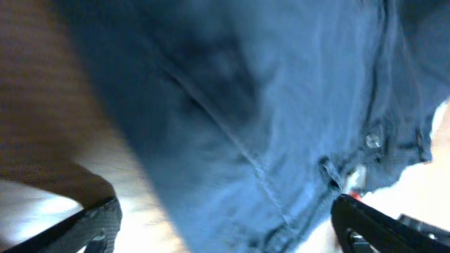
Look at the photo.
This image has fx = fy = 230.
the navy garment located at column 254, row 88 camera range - 14.3 cm
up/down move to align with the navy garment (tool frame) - up: 3.1 cm
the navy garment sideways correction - right: 1.8 cm
